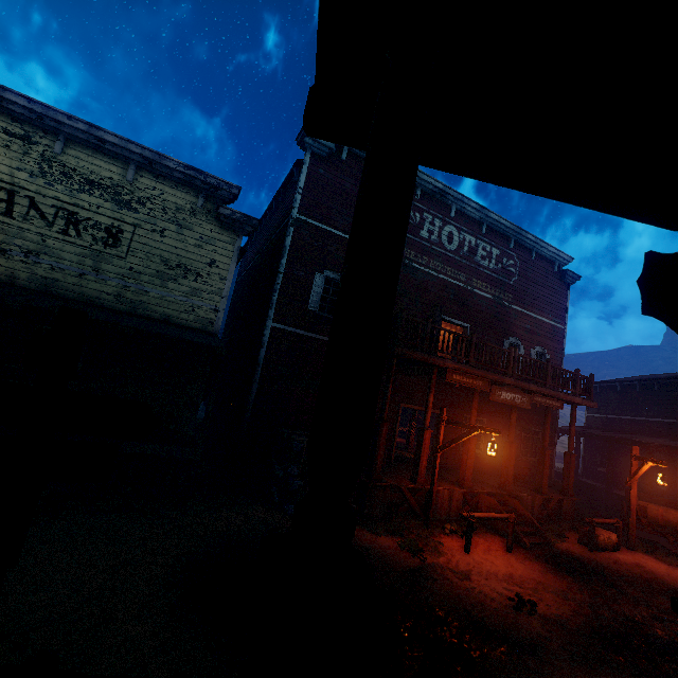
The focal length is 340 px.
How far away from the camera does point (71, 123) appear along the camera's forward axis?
8.91m

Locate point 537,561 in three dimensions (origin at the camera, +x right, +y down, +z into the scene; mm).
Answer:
(5058, 5679, 8633)

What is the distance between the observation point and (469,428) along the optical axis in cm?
927

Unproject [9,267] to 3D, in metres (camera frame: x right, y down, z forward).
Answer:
(-8.20, -1.78, 8.42)

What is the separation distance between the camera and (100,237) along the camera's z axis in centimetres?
930

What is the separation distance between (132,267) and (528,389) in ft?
43.7

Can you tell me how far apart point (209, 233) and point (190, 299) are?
7.11 ft

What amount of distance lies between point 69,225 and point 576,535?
1842cm

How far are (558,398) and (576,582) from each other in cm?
772

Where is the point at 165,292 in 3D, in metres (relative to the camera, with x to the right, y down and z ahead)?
(-5.07, -1.35, 9.92)

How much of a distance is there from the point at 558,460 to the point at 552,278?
30119 millimetres

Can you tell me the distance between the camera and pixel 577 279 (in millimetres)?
18828

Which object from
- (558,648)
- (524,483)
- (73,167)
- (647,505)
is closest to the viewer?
(558,648)

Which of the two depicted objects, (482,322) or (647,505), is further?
(482,322)

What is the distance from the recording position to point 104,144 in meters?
9.30

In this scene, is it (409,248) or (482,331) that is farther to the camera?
(482,331)

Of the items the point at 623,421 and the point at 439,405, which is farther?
the point at 623,421

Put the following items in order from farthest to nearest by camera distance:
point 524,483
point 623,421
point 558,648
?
point 623,421, point 524,483, point 558,648

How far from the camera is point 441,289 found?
14773mm

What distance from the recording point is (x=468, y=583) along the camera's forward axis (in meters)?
6.84

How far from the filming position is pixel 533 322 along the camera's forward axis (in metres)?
17.4

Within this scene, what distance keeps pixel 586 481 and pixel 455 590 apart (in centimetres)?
1805

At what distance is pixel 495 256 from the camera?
16438 millimetres
